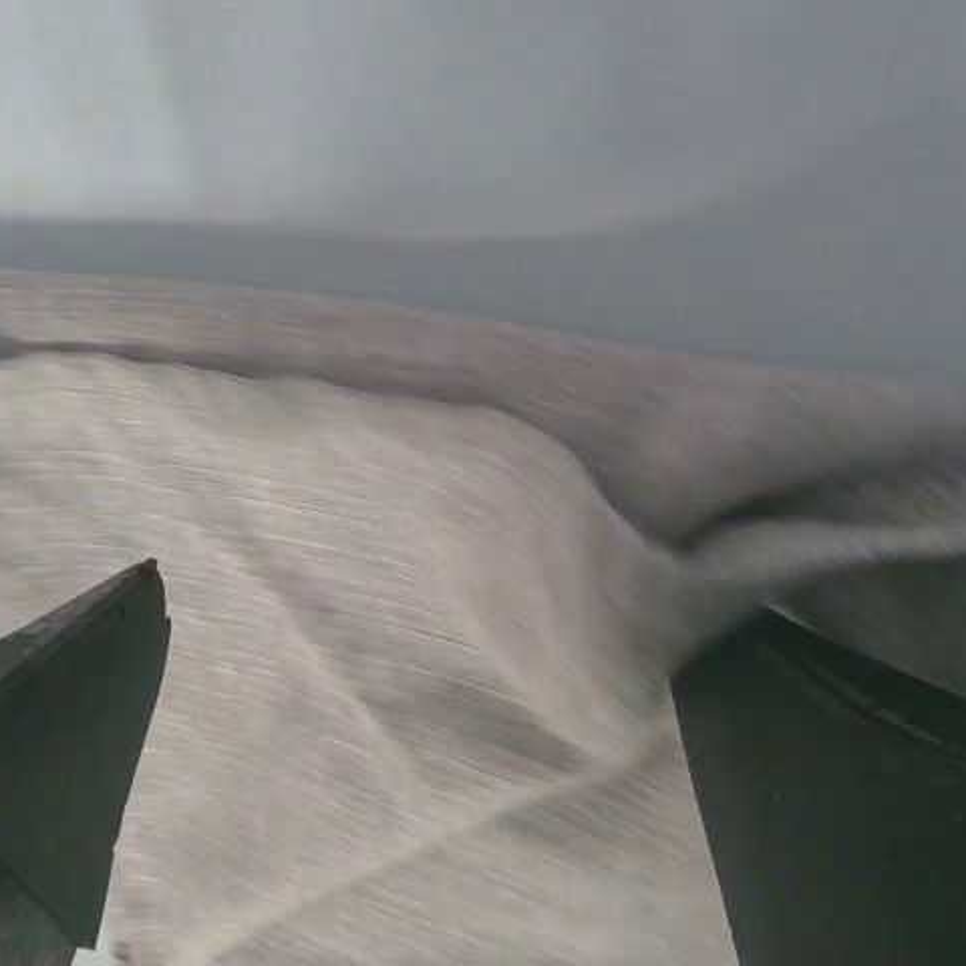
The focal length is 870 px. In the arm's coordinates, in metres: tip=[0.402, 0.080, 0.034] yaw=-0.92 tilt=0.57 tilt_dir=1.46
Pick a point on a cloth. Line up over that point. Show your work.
Cloth: pixel (465, 512)
Where the gripper would land: (447, 538)
Gap right in the picture ≈ 0.004 m
Gap up in the picture ≈ 0.007 m
Picture right, in the arm's axes = (cos(yaw), sin(yaw)) = (cos(-0.92), sin(-0.92)) = (0.606, -0.796)
Picture up, in the arm's axes = (-sin(yaw), cos(yaw)) = (0.796, 0.606)
Move = gap right * picture right + gap up * picture up = 0.004 * (0.606, -0.796) + 0.007 * (0.796, 0.606) = (0.008, 0.001) m
New position = tip + move = (0.402, 0.080) + (0.008, 0.001) = (0.410, 0.081) m
Length of the move = sqrt(0.008^2 + 0.001^2) = 0.008 m
Lined up already (within 0.02 m)? 0.008 < 0.02, so yes
